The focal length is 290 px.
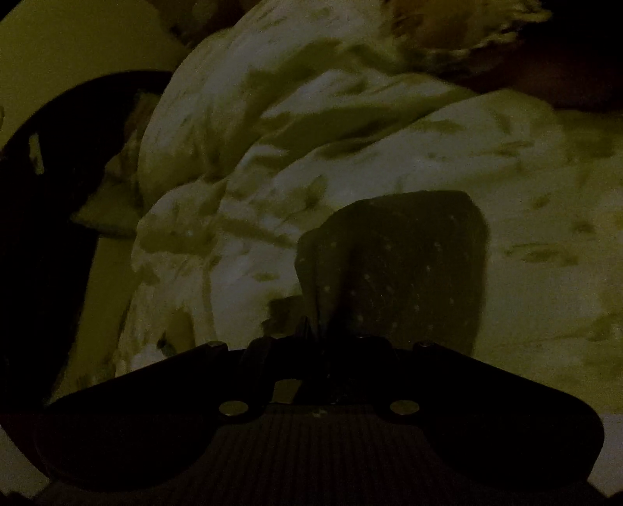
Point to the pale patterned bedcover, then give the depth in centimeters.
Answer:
[389, 136], 28.2 centimeters

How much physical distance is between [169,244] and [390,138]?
0.41 metres

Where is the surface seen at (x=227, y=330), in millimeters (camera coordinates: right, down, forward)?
(-108, 94, 324)

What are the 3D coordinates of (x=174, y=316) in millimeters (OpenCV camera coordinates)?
(-211, 94, 379)

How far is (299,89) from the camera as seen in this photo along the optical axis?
0.984 ft

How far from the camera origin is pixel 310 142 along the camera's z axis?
313 millimetres

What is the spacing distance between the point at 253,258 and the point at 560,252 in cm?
33.1

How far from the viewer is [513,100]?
0.764 ft

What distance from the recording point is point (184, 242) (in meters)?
0.46

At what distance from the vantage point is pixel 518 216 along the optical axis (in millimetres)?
207

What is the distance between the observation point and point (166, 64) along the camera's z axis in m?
1.07

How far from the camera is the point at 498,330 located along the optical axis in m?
0.18

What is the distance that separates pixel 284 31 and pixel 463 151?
0.848 feet

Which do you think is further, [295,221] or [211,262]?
[211,262]

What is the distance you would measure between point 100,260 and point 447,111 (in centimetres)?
96.9

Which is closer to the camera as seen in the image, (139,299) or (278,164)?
(278,164)

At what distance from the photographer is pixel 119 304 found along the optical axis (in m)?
0.63

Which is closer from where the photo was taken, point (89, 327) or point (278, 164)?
point (278, 164)
